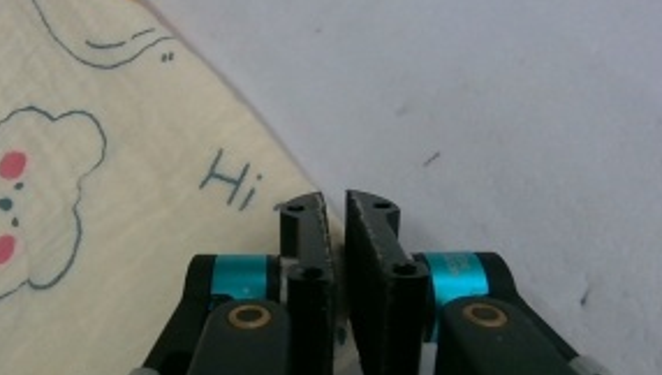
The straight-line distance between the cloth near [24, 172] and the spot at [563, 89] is 14.0 cm.
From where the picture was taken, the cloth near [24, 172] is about 13.3 cm away.
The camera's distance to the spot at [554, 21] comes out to 12.9 cm.
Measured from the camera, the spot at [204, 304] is 7.8 cm away.
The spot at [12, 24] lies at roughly 15.9 cm from the camera.
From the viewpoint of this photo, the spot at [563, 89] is 12.1 cm away.
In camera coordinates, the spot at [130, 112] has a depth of 13.6 cm.
